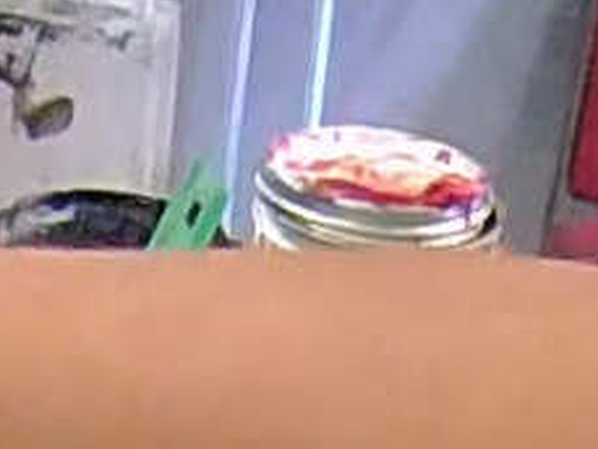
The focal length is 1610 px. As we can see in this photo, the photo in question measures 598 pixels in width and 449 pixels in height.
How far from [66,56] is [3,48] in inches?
1.11

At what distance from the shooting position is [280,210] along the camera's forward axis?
69.1 centimetres

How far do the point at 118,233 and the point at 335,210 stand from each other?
9.4 centimetres

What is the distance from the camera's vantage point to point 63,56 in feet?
2.280

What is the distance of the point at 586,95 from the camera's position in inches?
101.23

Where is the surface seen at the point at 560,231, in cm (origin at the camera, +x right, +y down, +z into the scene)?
(31.0, 0.7, 195.8)

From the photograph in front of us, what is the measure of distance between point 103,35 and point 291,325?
476mm

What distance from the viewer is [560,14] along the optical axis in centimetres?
233.1

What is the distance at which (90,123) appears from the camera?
717mm

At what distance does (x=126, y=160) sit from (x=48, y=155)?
37mm

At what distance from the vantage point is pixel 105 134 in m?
0.722

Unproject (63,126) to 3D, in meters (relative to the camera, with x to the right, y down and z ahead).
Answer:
(-0.106, -0.044, 0.715)

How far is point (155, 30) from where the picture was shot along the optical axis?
71.0cm

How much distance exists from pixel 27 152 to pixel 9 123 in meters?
0.016

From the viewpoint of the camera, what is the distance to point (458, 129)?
8.301ft

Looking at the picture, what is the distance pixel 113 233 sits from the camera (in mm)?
690

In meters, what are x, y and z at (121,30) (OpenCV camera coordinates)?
(-0.077, -0.085, 0.695)
